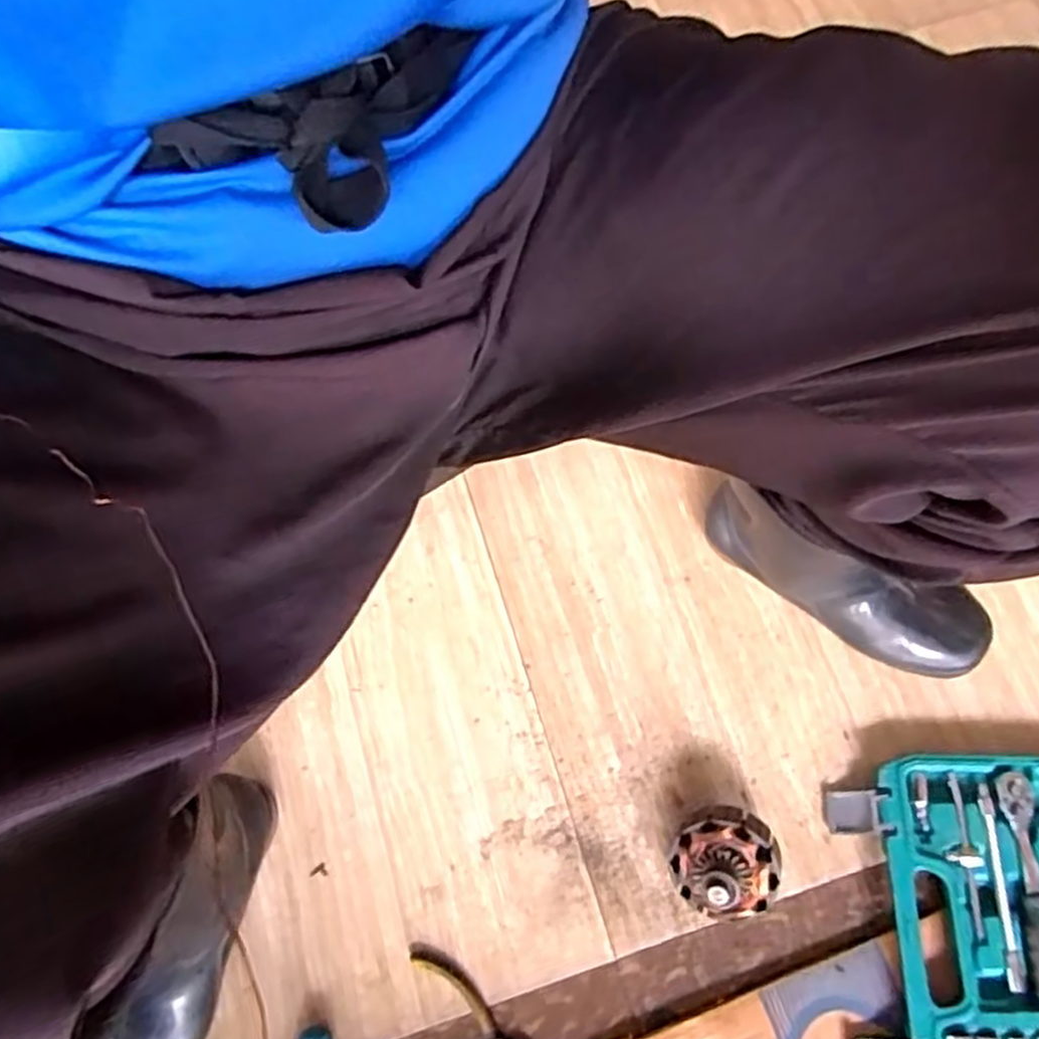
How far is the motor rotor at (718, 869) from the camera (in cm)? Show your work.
Edges: (725, 805), (725, 919)
Actual size ≈ 8.4 cm
Size in pixels = 919 - 805 = 114 px
Focal length ≈ 790 px
Depth = focal length · actual size / size in pixels = 790 · 8.4 / 114 = 58.2 cm
